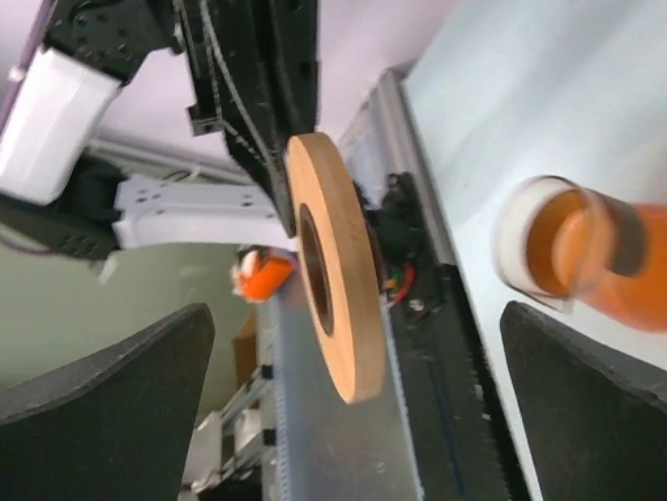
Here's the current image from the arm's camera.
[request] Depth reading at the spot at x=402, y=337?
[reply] 0.612 meters
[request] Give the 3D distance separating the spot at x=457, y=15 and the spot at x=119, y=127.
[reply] 0.548 meters
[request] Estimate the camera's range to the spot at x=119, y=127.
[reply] 0.837 meters
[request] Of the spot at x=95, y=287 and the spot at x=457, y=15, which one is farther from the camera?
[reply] The spot at x=95, y=287
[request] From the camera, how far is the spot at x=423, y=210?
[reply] 0.612 meters
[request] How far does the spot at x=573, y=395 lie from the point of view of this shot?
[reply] 0.098 meters
